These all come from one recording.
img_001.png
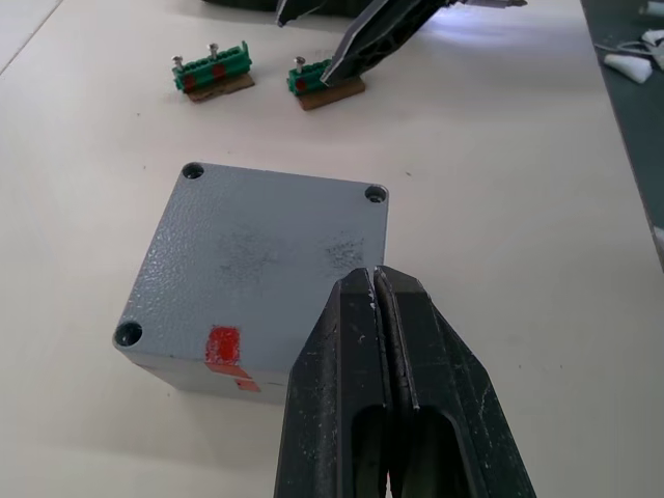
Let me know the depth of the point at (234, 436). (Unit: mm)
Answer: Roughly 150 millimeters from the viewpoint.
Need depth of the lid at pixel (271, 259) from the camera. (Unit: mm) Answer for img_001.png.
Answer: Roughly 129 millimeters from the viewpoint.
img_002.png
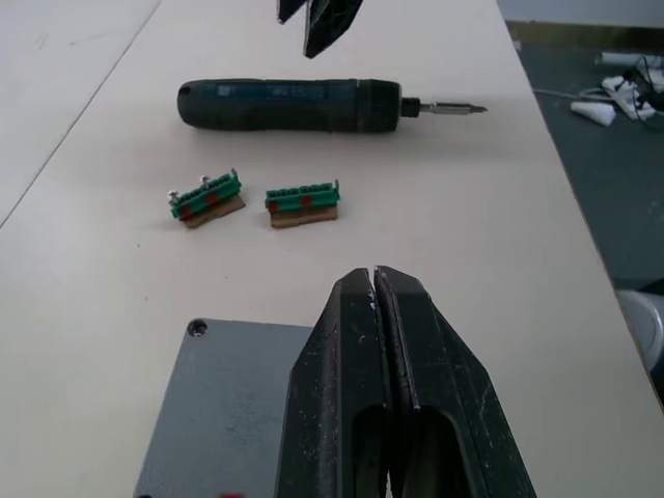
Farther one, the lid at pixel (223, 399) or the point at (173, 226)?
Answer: The point at (173, 226), I'd say.
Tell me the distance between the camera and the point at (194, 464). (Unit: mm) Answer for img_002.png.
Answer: Roughly 129 millimeters.
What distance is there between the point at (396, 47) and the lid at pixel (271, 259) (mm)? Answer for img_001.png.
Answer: About 160 millimeters, straight-line.
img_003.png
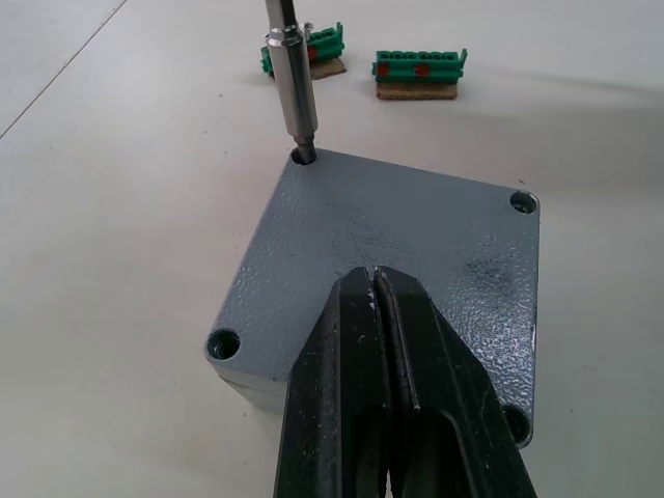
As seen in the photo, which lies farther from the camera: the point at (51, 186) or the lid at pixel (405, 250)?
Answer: The point at (51, 186).
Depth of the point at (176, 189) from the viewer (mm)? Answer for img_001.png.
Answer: Looks like 140 millimeters.
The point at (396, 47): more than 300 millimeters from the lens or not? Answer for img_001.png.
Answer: no
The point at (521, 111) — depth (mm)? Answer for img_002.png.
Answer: Roughly 341 millimeters.
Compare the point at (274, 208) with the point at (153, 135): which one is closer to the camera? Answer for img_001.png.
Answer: Pretty sure it's the point at (274, 208).
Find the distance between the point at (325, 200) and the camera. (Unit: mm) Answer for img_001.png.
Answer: About 140 millimeters from the camera.
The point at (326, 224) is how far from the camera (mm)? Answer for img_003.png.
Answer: I'd say 114 millimeters.
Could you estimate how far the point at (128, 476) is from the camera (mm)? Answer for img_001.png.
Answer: Roughly 142 millimeters from the viewpoint.
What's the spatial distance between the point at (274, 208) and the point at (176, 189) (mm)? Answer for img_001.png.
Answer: They're about 35 millimeters apart.
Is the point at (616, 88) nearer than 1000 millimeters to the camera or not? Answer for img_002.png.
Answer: no
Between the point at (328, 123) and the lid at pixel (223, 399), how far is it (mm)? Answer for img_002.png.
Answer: Close to 214 millimeters.
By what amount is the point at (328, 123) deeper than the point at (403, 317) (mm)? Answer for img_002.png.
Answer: Roughly 226 millimeters.
